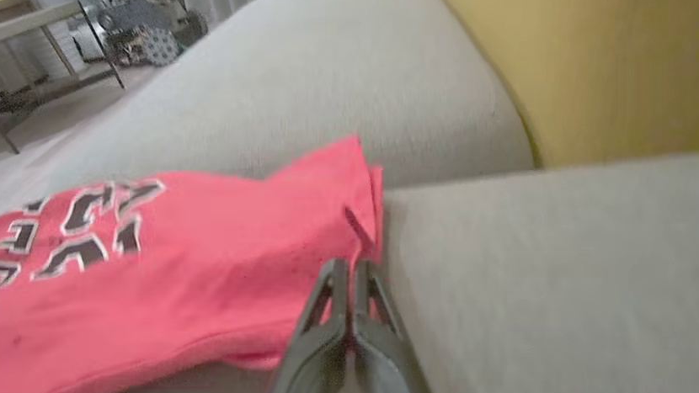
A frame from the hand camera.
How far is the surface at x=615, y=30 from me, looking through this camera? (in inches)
It's 11.9 inches away.
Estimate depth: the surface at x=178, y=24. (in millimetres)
Roughly 2666 millimetres from the viewpoint.
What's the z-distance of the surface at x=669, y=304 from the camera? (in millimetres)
146 millimetres, roughly.
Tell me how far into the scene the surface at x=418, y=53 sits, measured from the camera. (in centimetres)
Close to 55.1 centimetres.
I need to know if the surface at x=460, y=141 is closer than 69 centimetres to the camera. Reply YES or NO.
YES
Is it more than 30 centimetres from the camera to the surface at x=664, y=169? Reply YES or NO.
NO
